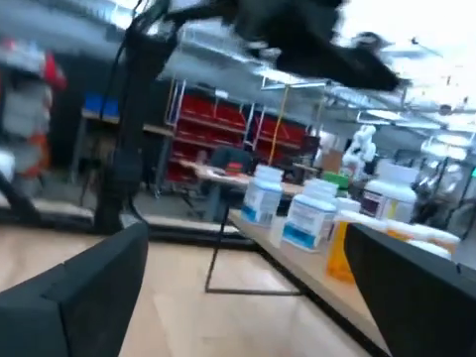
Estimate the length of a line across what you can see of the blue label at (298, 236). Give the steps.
Physical size ≈ 4.0 cm
Endpoints: (284, 230), (314, 244)
Size in pixels = √((314 - 284)² + (244 - 230)²) = 33 px
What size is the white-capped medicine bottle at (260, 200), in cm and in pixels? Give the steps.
Physical size ≈ 8.3 cm
Endpoints: (254, 223), (271, 167)
Size in pixels = √((271 - 254)² + (223 - 167)²) = 59 px
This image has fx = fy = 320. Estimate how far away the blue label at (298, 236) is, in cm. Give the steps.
Distance from the camera = focal length · physical size / size in pixels = 320 · 4.0 / 33 = 38.8 cm
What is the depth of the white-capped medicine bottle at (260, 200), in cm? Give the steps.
Distance from the camera = focal length · physical size / size in pixels = 320 · 8.3 / 59 = 45.0 cm
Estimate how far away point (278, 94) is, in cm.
509.7
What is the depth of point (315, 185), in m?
0.393
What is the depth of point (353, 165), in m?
3.465
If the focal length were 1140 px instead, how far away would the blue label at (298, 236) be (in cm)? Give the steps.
Distance from the camera = focal length · physical size / size in pixels = 1140 · 4.0 / 33 = 138.2 cm
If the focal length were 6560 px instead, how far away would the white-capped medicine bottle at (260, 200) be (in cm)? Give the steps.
Distance from the camera = focal length · physical size / size in pixels = 6560 · 8.3 / 59 = 922.8 cm
